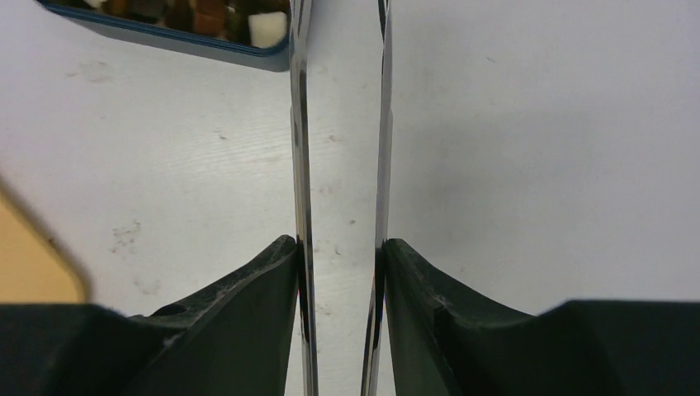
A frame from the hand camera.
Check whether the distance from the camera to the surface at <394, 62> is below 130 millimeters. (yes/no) no
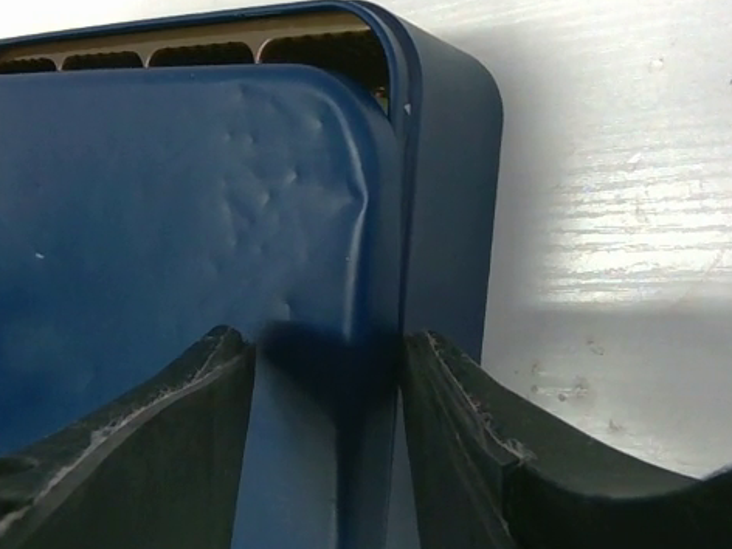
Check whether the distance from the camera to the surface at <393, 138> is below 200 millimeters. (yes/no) yes
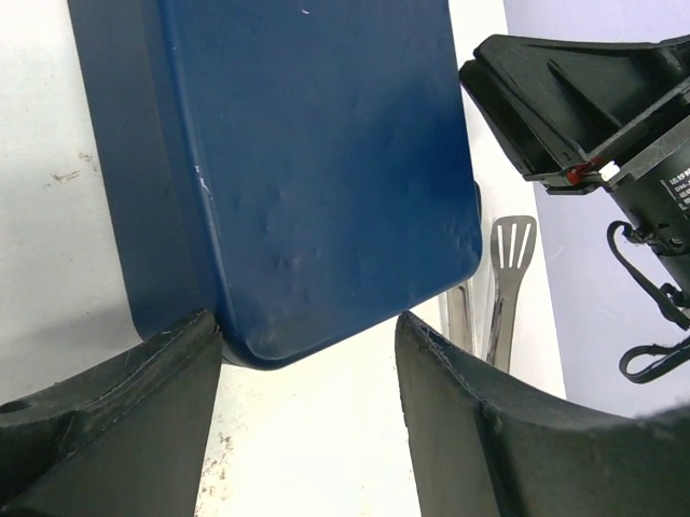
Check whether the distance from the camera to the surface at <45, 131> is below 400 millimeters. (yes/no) yes
